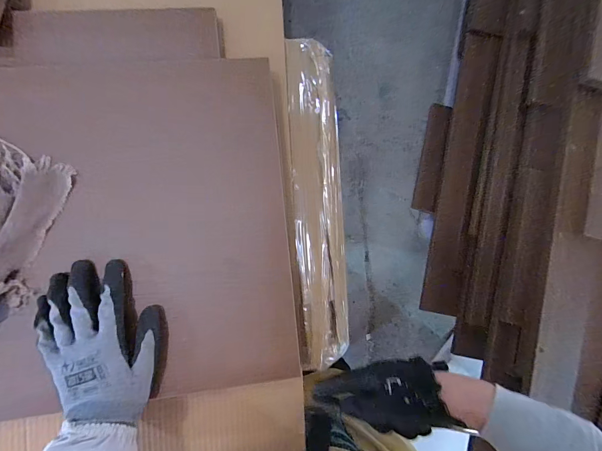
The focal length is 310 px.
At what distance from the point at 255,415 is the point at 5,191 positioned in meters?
0.380

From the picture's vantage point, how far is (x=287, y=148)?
410 mm

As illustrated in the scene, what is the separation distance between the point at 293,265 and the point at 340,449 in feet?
0.873

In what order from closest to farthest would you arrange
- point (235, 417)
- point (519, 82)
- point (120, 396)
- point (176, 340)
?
point (120, 396) < point (176, 340) < point (235, 417) < point (519, 82)

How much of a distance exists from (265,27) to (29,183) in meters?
0.337

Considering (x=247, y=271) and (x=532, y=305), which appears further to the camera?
(x=532, y=305)

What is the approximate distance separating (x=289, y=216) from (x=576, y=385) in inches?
19.80

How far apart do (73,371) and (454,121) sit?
920mm

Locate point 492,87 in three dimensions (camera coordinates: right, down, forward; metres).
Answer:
(0.440, -0.317, 0.723)

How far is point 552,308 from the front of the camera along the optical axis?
1.575ft

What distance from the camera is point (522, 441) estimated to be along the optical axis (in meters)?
0.276

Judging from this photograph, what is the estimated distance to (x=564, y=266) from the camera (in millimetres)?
477

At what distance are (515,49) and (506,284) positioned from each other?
1.641 ft

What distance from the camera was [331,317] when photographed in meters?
0.413

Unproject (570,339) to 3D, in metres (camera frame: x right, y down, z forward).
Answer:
(0.413, 0.175, 0.481)

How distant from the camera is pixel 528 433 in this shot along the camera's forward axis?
0.273 meters

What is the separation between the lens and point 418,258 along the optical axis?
1216 mm

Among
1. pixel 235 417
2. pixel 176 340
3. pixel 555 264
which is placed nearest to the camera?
pixel 176 340

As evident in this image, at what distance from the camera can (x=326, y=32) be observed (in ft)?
4.154

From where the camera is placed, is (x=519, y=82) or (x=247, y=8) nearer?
(x=247, y=8)

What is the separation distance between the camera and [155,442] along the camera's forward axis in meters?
0.377

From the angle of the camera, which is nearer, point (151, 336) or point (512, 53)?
point (151, 336)

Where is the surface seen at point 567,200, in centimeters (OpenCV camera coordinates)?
(40.6, -3.8, 47.9)
